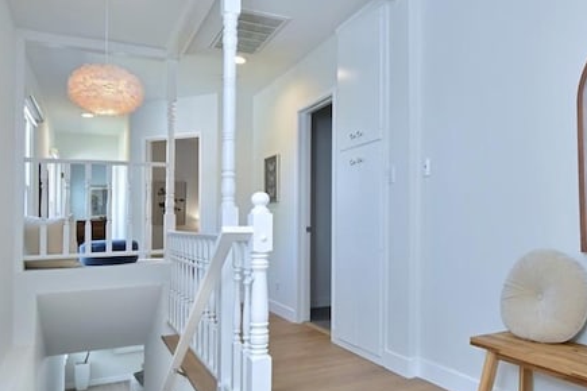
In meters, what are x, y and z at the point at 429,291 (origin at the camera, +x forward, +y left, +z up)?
(2.80, -0.86, -0.61)

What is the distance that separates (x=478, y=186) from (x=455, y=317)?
77 centimetres

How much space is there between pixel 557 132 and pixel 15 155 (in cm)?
380

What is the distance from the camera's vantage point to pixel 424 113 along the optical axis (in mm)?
2924

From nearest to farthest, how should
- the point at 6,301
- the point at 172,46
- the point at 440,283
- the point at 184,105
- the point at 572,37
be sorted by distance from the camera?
the point at 572,37 → the point at 440,283 → the point at 6,301 → the point at 172,46 → the point at 184,105

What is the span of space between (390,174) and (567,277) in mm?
1387

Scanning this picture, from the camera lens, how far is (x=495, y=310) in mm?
2350

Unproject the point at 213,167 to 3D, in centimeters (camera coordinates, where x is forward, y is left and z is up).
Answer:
(564, 99, 33)

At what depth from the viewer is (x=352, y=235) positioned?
137 inches

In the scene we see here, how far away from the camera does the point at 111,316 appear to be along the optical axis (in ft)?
14.1

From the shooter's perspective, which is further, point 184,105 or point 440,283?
point 184,105

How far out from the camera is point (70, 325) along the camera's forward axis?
4247 millimetres

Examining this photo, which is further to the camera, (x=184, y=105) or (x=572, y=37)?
(x=184, y=105)

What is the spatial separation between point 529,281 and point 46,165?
372cm

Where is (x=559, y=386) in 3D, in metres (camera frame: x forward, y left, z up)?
(2.02, -1.22, -0.88)

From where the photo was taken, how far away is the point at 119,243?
433cm

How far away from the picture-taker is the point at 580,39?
6.72ft

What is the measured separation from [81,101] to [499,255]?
3.14m

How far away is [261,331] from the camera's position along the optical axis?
1.94 meters

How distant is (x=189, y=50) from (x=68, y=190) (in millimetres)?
1755

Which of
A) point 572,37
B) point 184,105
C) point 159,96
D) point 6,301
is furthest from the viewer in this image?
point 159,96

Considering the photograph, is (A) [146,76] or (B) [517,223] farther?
(A) [146,76]

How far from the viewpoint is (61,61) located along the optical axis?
208 inches
